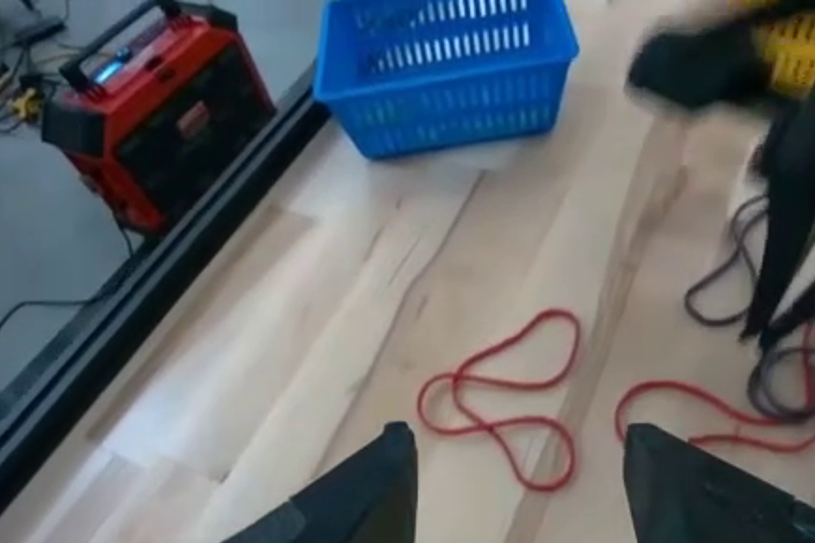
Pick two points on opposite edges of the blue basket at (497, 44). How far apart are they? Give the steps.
Real size ≈ 14.4 cm
Edges: (317, 79), (564, 79)
Size in the image = 564 - 317 = 247 px
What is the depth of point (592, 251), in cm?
32.7
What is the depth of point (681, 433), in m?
0.265
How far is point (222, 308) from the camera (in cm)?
34.2
